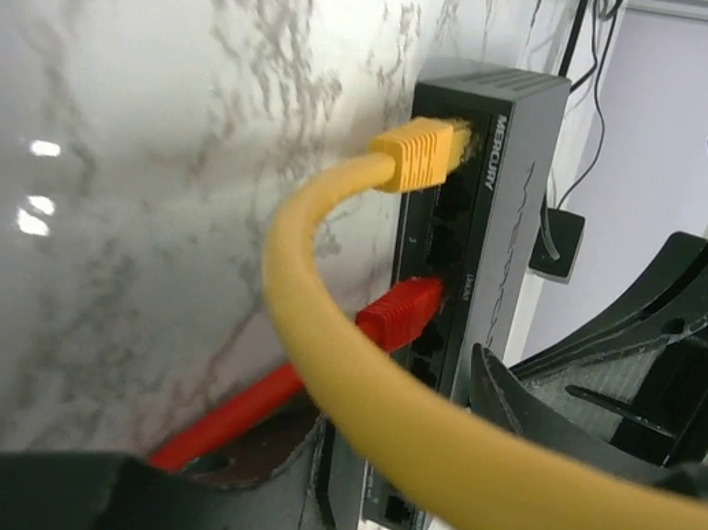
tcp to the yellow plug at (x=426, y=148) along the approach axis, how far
1.4 cm.
